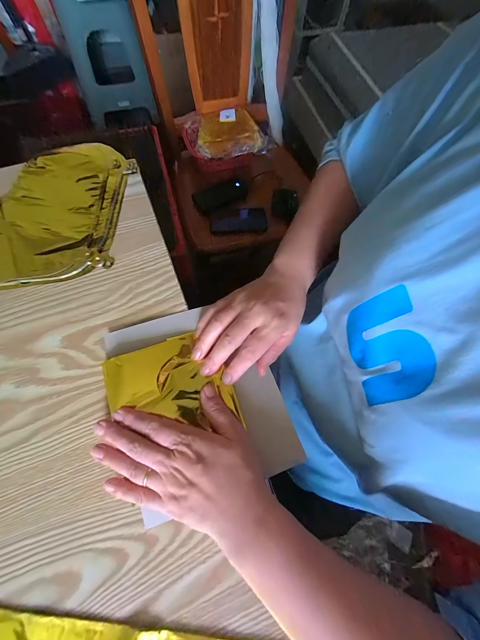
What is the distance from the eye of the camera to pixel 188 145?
32.17 inches

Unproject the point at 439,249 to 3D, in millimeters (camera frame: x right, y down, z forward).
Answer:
(128, -45, 168)

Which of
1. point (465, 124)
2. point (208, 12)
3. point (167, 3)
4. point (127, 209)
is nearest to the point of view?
point (465, 124)

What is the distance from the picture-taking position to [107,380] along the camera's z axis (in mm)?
262

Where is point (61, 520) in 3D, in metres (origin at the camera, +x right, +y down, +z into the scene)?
(-0.163, 0.182, 0.239)

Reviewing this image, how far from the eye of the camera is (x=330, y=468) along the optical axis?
351 mm

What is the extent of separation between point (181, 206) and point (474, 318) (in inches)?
31.33

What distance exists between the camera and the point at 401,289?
0.598ft

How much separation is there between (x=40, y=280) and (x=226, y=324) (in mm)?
238

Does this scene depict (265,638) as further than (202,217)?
No

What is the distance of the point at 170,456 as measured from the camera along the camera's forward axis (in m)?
0.228

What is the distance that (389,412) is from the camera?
0.187 m

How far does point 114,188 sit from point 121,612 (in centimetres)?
45.6

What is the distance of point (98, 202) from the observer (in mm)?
355

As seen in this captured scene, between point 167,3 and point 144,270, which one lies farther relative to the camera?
point 167,3

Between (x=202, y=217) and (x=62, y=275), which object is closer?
(x=62, y=275)

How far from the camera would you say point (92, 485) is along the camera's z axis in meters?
0.249

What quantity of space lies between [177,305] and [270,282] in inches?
4.43

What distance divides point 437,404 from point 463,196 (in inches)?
5.05

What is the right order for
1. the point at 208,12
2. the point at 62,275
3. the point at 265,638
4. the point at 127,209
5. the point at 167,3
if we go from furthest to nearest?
the point at 167,3
the point at 208,12
the point at 127,209
the point at 62,275
the point at 265,638

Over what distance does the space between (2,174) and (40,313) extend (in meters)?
0.225

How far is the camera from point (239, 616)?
0.221 metres

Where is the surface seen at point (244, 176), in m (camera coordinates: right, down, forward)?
(0.013, -0.435, 0.797)
